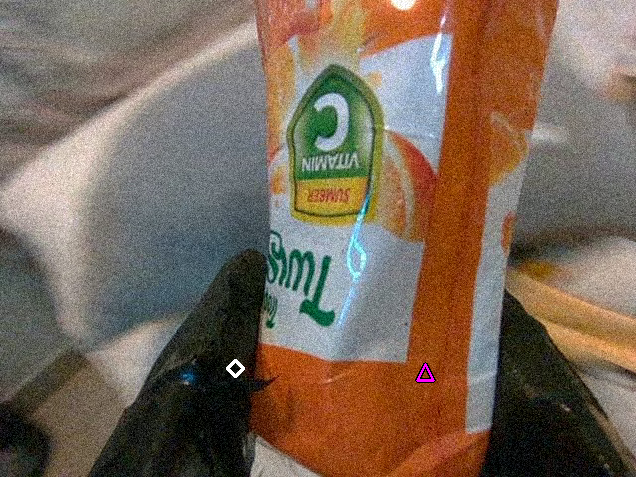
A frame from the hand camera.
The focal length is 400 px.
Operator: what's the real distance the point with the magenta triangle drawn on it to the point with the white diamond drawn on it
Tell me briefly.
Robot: About 2.9 cm apart.
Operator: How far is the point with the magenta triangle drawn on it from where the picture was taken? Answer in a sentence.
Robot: The point with the magenta triangle drawn on it sits about 5.9 cm away.
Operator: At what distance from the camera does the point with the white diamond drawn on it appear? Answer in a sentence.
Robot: The point with the white diamond drawn on it sits about 6.3 cm away.
